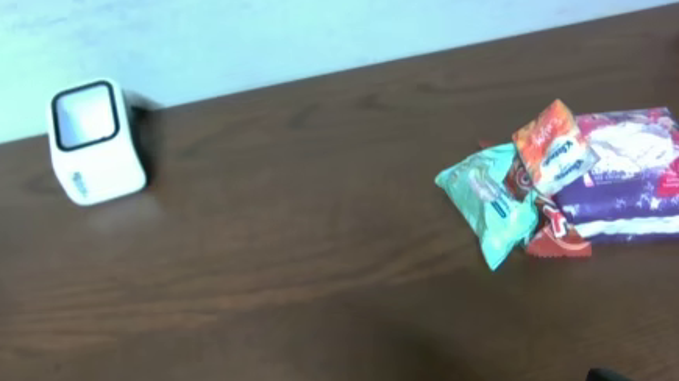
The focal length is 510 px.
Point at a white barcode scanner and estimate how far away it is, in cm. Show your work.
Location: (100, 158)
Edge pixels: (102, 80), (102, 200)
Size in pixels = 200 − 80 = 120 px
Actual size ≈ 13.7 cm
Depth = focal length × actual size / size in pixels = 510 × 13.7 / 120 = 58.2 cm
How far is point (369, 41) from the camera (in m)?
0.650
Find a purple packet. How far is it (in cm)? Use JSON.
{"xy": [651, 195], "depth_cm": 40.5}
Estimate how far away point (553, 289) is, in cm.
42.6
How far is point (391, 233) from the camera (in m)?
0.490
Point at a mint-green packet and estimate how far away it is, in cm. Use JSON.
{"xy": [501, 217], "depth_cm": 43.2}
